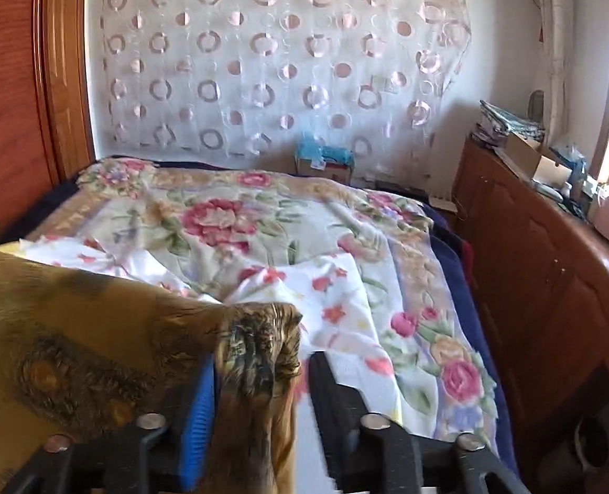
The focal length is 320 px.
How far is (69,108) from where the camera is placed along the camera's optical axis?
151.8 centimetres

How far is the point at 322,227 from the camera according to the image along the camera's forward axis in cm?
107.8

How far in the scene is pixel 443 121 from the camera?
1.78 metres

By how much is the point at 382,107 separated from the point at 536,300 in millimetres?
1319

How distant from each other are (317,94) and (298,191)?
85.7 cm

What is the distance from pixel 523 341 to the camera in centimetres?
108.8

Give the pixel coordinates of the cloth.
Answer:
[3,343]

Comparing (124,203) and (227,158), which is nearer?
(124,203)

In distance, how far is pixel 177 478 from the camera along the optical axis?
0.05 m

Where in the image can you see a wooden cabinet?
(553, 280)

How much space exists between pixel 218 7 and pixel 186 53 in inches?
13.83

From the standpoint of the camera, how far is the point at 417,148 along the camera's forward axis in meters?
1.88

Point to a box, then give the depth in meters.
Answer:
(325,160), 1.776 meters

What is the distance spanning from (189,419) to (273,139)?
198.6cm

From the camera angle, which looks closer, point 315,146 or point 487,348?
point 487,348

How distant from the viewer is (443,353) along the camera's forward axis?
0.71 metres

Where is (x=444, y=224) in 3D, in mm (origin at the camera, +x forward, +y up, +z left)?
(1219, 99, -566)

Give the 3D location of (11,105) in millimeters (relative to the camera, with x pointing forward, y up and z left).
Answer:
(695, 544, 978)

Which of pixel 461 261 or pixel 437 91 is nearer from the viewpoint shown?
pixel 461 261

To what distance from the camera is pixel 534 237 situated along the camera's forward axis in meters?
1.14
